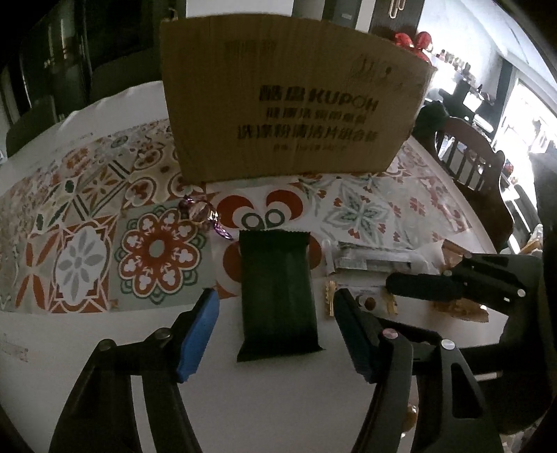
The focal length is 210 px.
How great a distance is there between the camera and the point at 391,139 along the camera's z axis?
18.2cm

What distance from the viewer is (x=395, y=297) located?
15.0 cm

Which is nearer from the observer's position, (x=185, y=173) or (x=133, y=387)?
(x=133, y=387)

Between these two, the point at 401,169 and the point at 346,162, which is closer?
the point at 346,162

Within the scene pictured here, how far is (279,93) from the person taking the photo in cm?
12.8

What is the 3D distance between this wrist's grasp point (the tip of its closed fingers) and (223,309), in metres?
0.04

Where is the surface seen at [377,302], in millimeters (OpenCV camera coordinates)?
(73, 47, 138)

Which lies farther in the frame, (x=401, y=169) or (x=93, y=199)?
(x=401, y=169)

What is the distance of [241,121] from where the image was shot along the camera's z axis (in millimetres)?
142

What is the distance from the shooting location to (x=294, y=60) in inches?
4.17

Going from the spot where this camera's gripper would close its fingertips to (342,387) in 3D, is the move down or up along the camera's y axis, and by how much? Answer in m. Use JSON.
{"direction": "down", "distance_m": 0.065}

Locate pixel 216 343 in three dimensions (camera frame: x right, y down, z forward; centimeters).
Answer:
(-3.9, 6.8, 12.2)

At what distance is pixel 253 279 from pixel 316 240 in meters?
0.07

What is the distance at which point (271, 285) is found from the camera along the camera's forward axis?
0.13m

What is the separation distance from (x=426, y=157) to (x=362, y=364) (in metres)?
0.37

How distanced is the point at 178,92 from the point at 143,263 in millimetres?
129

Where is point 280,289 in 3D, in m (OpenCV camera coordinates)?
(0.002, 0.032, 0.129)

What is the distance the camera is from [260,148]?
17.1 cm

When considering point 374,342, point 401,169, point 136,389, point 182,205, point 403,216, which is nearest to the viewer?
point 374,342

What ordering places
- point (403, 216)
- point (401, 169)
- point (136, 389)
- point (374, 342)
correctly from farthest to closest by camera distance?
point (401, 169), point (403, 216), point (136, 389), point (374, 342)

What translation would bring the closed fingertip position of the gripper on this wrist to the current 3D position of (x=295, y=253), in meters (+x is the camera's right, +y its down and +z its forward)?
(0.014, -0.023, 0.016)

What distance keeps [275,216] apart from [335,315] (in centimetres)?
9.9

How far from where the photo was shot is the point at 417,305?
14.7 centimetres

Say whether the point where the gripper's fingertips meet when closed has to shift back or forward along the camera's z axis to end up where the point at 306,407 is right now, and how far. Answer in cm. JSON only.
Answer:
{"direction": "back", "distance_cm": 2.7}

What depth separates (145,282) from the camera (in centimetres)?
13.7

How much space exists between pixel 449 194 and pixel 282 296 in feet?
0.99

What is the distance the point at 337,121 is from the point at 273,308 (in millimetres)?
154
